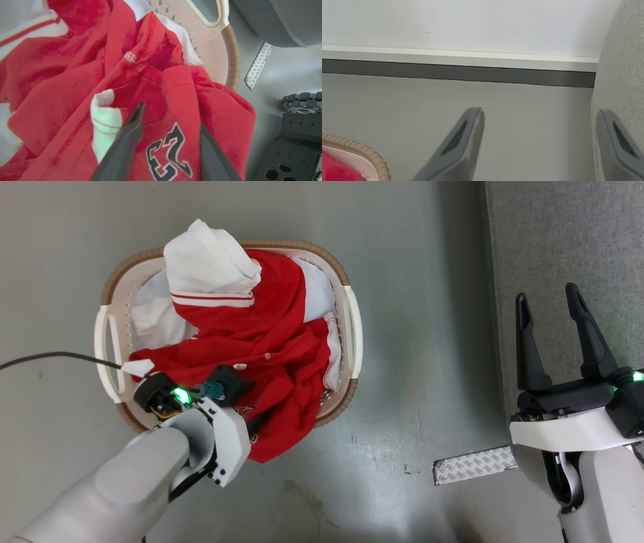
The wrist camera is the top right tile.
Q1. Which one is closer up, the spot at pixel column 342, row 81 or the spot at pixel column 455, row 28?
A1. the spot at pixel column 455, row 28

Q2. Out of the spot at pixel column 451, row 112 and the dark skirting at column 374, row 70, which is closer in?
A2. the spot at pixel column 451, row 112

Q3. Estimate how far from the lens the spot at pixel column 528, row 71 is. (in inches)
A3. approximately 21.8 inches

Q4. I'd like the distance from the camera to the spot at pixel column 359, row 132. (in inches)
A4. approximately 20.9 inches

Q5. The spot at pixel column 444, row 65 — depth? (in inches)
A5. approximately 23.2 inches

